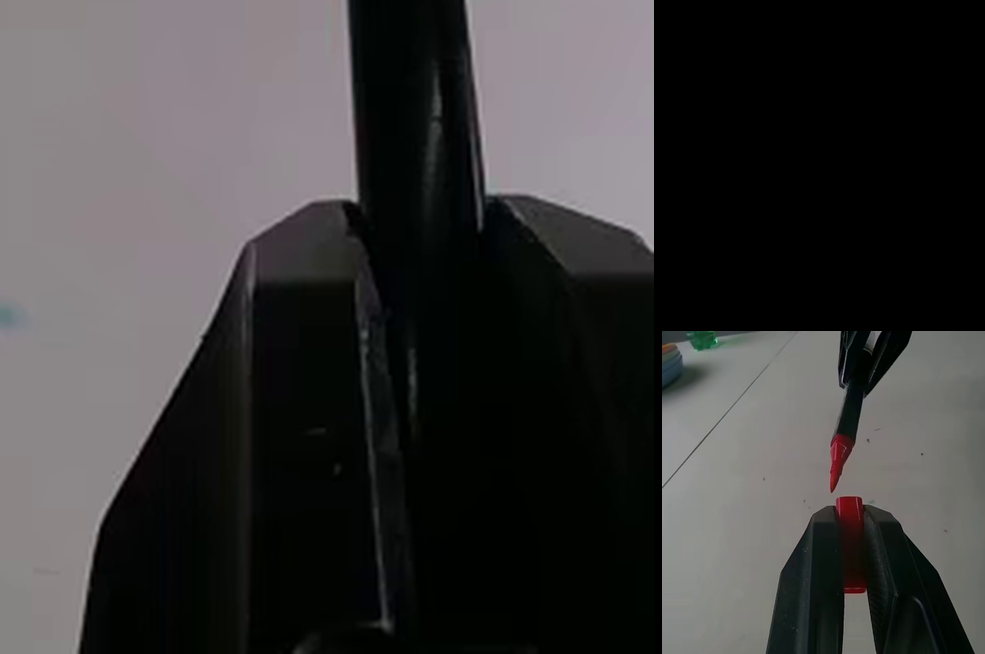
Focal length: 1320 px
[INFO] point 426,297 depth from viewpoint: 8.8 cm
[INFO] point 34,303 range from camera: 19.1 cm
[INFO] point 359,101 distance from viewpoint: 9.6 cm
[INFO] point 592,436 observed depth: 6.9 cm
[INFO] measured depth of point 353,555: 6.2 cm
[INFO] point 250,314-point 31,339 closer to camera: Point 250,314
